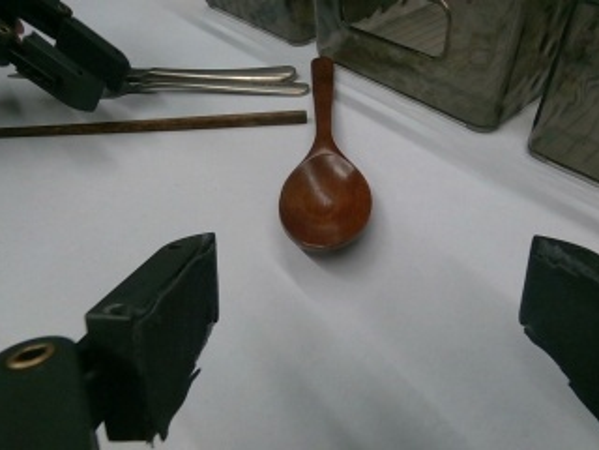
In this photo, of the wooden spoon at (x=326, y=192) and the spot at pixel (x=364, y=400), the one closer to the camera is the spot at pixel (x=364, y=400).
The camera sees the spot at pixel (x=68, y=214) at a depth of 8.4in.
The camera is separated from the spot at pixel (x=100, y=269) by 7.3in.
